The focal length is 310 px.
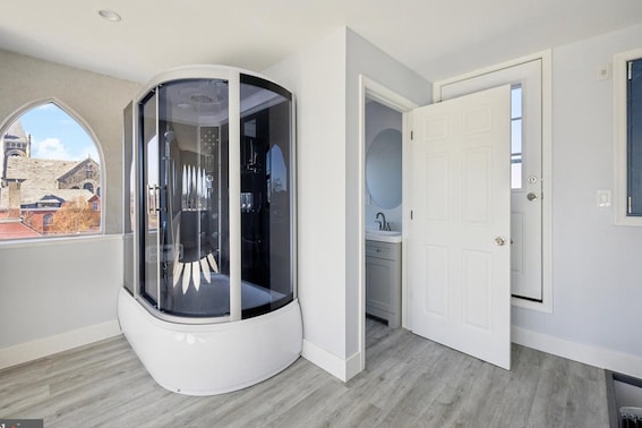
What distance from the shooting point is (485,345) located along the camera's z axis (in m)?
2.32

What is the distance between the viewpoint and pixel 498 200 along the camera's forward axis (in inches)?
88.3

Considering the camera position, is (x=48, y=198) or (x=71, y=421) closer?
(x=71, y=421)

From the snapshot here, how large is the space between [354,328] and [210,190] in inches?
56.7

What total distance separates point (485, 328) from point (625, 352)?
907 millimetres

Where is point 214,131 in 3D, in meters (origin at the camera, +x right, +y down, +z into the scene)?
(-0.78, -0.61, 2.24)

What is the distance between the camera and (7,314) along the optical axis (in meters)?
2.31

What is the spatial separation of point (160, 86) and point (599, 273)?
3421 millimetres

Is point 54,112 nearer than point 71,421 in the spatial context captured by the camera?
No

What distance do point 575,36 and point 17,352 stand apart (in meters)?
4.70

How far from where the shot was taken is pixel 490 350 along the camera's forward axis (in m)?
2.29

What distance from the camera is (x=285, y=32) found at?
6.85ft

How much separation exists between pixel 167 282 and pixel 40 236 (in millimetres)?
1261

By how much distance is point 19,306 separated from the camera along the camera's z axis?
92.5 inches

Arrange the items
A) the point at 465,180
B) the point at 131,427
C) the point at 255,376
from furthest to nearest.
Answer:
1. the point at 465,180
2. the point at 255,376
3. the point at 131,427

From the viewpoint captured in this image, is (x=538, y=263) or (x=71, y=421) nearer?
(x=71, y=421)

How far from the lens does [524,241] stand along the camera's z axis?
2.51m

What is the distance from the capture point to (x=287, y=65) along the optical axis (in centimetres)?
248

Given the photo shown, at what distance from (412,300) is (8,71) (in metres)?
3.75

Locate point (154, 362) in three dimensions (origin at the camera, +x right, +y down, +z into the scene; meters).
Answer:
(-1.08, 0.97, 2.05)

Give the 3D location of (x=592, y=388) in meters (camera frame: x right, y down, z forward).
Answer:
(1.76, 1.13, 1.98)

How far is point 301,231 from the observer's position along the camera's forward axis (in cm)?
243

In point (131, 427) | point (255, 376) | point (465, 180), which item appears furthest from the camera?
point (465, 180)
